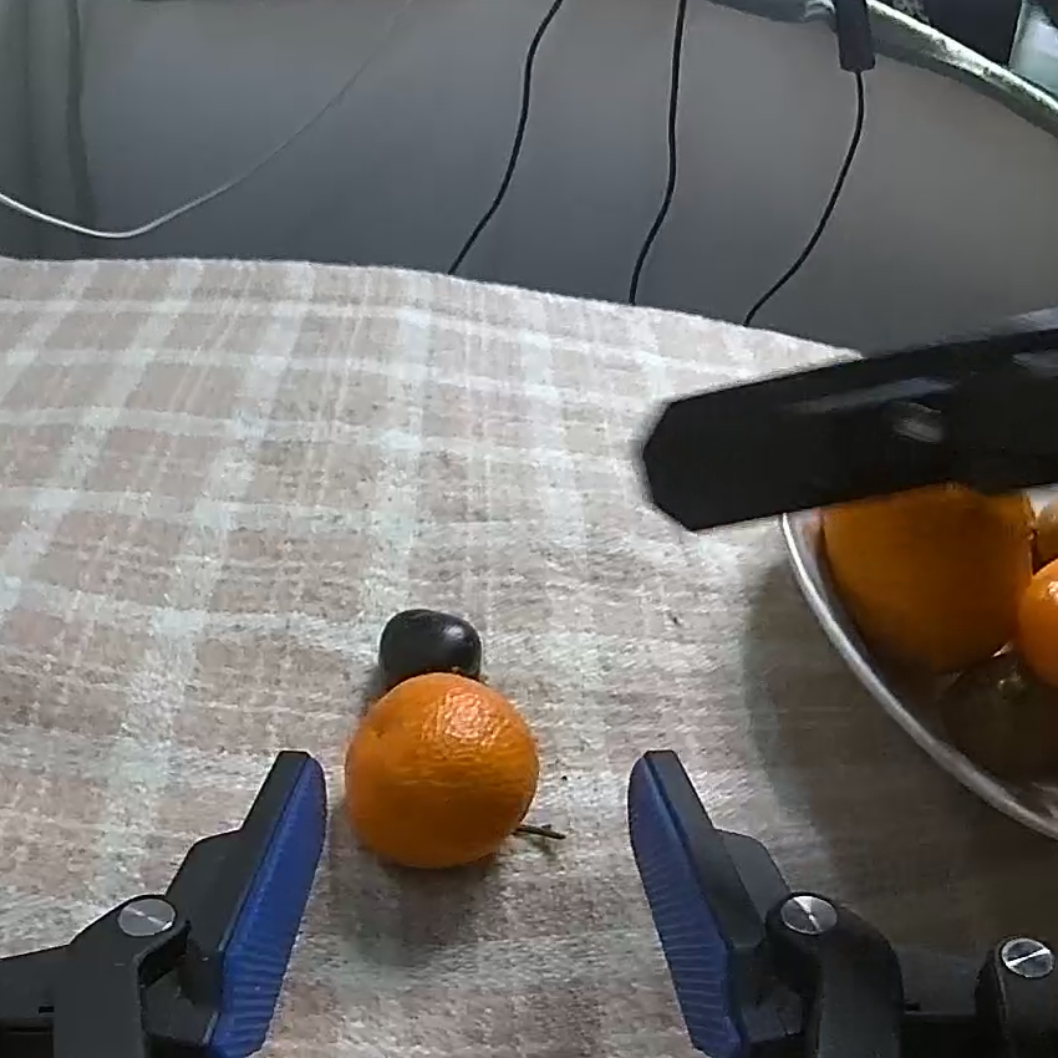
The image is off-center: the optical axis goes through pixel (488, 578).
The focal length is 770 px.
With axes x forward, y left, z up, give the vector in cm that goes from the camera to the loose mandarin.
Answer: 12.8, 0.6, -3.4
